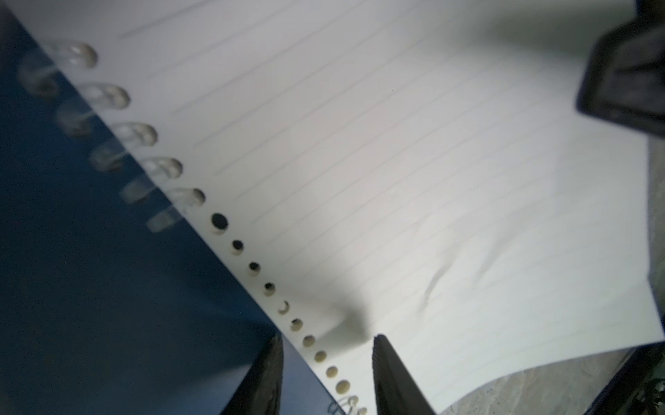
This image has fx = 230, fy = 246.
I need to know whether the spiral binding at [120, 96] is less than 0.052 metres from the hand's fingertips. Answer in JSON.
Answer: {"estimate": false}
